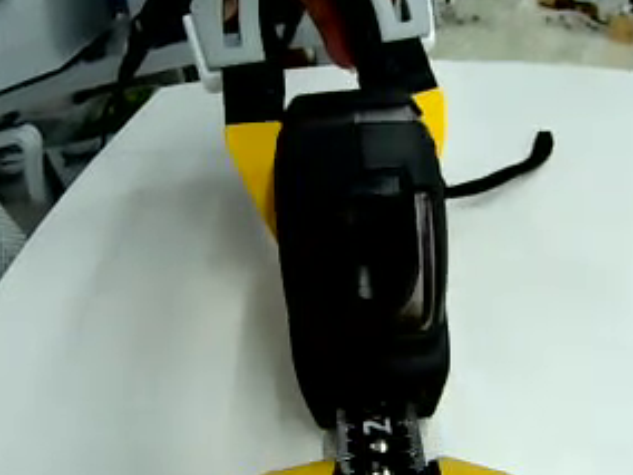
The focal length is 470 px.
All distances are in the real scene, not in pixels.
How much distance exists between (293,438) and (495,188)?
176 mm

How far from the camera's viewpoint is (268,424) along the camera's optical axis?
14.8cm

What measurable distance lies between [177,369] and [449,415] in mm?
101

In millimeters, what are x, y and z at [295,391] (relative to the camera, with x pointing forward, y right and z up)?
(158, -8, -53)

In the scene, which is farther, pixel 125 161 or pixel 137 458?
pixel 125 161

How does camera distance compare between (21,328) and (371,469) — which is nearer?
(371,469)

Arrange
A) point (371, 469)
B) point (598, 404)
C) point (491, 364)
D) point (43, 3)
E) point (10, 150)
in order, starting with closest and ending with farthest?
point (371, 469) → point (598, 404) → point (491, 364) → point (43, 3) → point (10, 150)

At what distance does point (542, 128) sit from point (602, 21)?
4.475 metres

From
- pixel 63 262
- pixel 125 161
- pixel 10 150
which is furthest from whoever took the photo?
pixel 10 150

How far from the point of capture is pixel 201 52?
0.537ft

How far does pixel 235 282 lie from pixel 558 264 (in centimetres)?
14.6

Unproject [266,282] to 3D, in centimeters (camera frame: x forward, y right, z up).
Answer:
(20.7, -2.2, -2.0)

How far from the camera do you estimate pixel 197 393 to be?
0.161 metres

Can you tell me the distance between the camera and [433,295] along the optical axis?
0.388 ft

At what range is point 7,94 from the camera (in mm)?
954

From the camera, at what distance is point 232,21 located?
0.526 feet

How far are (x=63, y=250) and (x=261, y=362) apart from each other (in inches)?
5.93

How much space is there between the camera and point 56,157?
1.336 meters

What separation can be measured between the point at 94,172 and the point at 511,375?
0.999 ft

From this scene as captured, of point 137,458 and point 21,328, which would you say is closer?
point 137,458

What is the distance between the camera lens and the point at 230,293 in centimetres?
20.3

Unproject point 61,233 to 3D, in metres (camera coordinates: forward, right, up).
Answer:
(0.259, -0.157, 0.002)

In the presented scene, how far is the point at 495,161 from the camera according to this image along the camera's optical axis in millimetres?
273
